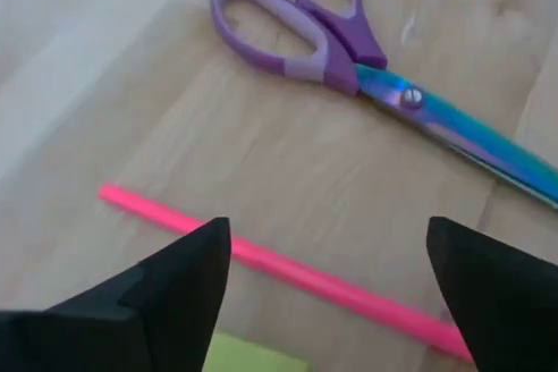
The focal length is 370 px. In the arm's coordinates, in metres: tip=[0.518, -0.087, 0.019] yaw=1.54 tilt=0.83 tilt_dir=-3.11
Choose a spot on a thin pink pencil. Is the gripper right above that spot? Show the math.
Thin pink pencil: pixel (379, 309)
Going straight down, the gripper lands at: (331, 254)
Error right in the picture ≈ 0.015 m
Error up in the picture ≈ -0.019 m
Picture right, in the arm's axes = (cos(yaw), sin(yaw)) = (cos(1.54), sin(1.54)) = (0.031, 1.000)
Picture up, in the arm's axes = (-sin(yaw), cos(yaw)) = (-1.000, 0.031)
Move = error right × picture right + error up × picture up = 0.015 × (0.031, 1.000) + (-0.019) × (-1.000, 0.031) = (0.019, 0.014) m
New position = tip + move = (0.518, -0.087) + (0.019, 0.014) = (0.537, -0.073) m
Length of the move = √(0.019² + 0.014²) = 0.024 m
Lined up (within 0.02 m)? 0.024 ≥ 0.02, so no
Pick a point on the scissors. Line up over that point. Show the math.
Scissors: pixel (346, 64)
Going straight down, the gripper lands at: (331, 254)
Error right in the picture ≈ 0.010 m
Error up in the picture ≈ 0.078 m
Picture right, in the arm's axes = (cos(yaw), sin(yaw)) = (cos(1.54), sin(1.54)) = (0.031, 1.000)
Picture up, in the arm's axes = (-sin(yaw), cos(yaw)) = (-1.000, 0.031)
Move = error right × picture right + error up × picture up = 0.010 × (0.031, 1.000) + 0.078 × (-1.000, 0.031) = (-0.078, 0.012) m
New position = tip + move = (0.518, -0.087) + (-0.078, 0.012) = (0.440, -0.075) m
Length of the move = √((-0.078)² + 0.012²) = 0.079 m
Already lined up (within 0.02 m)? 0.079 ≥ 0.02, so no
